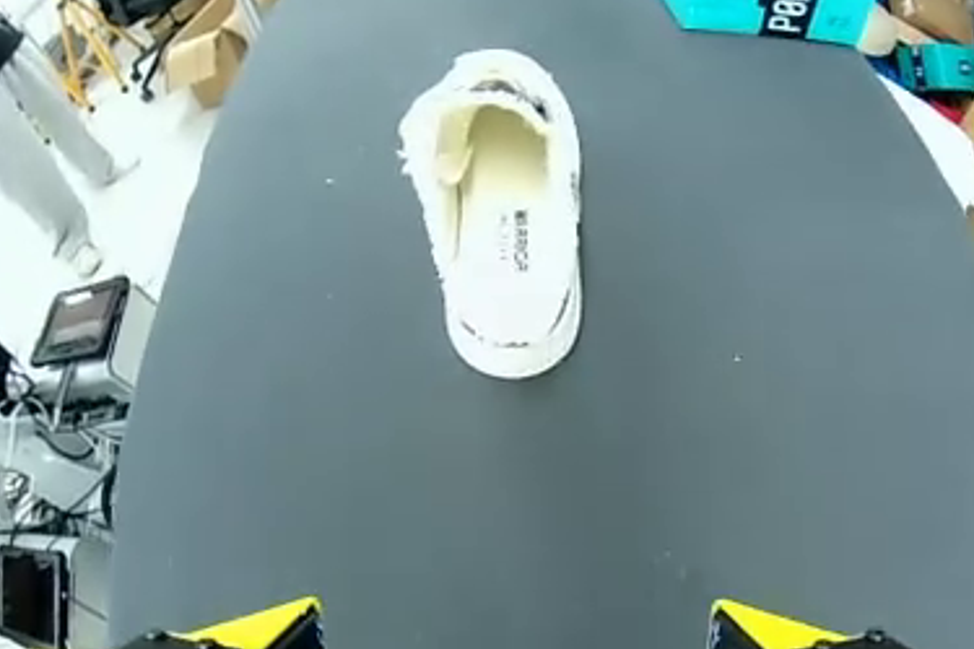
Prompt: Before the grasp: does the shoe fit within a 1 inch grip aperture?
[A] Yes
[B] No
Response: [B] No

